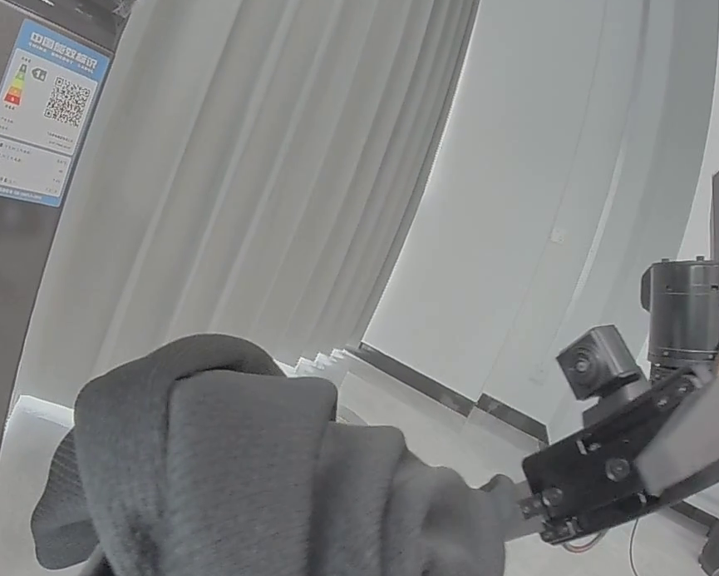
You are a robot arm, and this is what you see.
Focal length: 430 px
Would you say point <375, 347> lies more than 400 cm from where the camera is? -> no
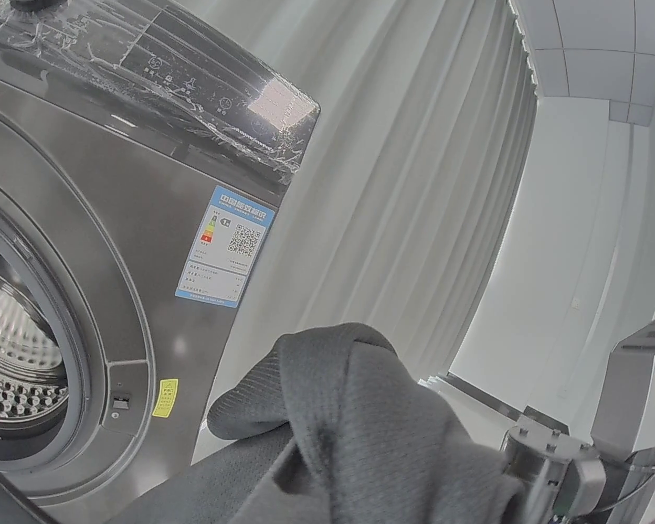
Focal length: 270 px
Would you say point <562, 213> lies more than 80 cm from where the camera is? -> yes
